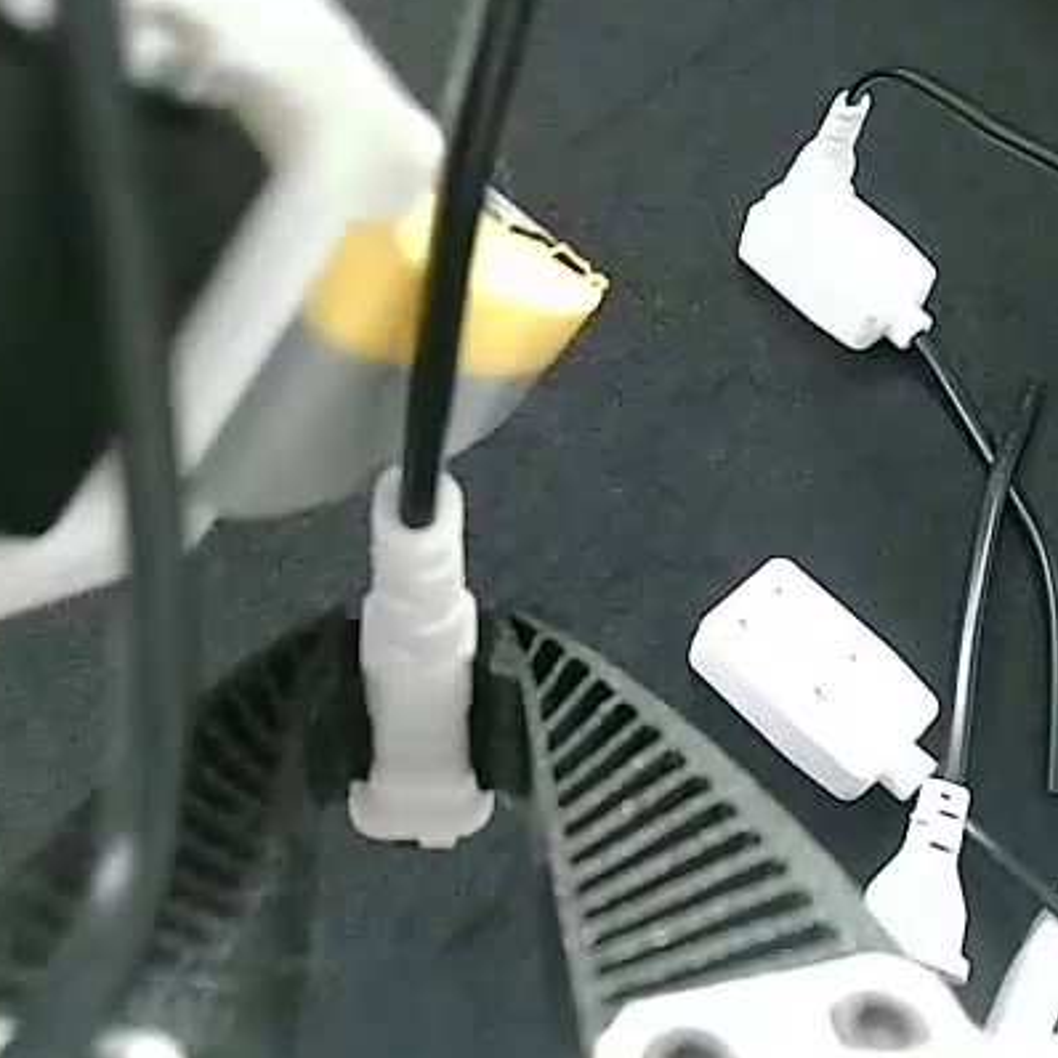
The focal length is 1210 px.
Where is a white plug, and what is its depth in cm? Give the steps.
Pixel: (416, 716)
Edge pixels: (360, 654), (474, 662)
Size in the image = sqrt((474 - 360)^2 + (662 - 654)^2) = 114 px
True size: about 1.2 cm
Distance = focal length * true size / size in the image = 1210 * 1.2 / 114 = 12.7 cm
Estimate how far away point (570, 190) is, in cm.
36.6
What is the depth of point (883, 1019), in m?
0.08
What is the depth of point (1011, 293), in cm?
34.2
